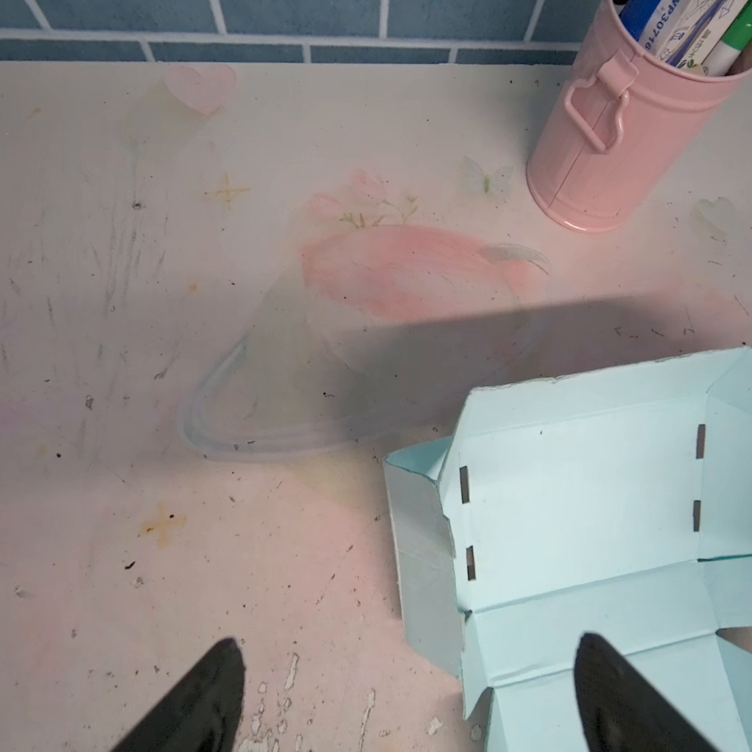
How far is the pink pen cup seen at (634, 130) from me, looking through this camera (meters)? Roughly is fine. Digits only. 0.25
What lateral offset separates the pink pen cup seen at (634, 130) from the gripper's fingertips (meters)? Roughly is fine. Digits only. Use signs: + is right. 0.14
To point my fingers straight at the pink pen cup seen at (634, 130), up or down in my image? up
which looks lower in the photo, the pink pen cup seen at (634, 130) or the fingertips the fingertips
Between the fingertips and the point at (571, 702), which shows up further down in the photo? the point at (571, 702)
